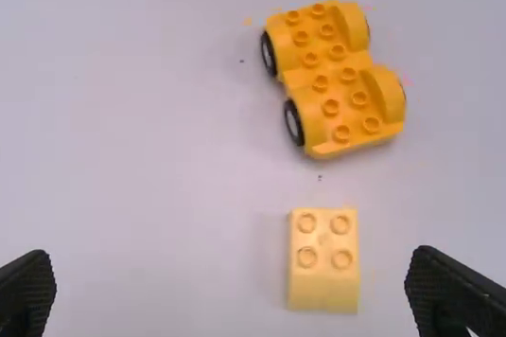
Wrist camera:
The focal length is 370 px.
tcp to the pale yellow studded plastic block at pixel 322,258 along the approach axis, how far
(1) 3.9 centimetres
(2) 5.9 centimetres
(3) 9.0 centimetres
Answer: (2) 5.9 centimetres
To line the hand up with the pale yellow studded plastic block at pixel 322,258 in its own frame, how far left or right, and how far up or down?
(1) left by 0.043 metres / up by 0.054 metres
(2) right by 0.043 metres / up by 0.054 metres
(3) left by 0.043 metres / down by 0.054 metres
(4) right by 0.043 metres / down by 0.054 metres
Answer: (4) right by 0.043 metres / down by 0.054 metres
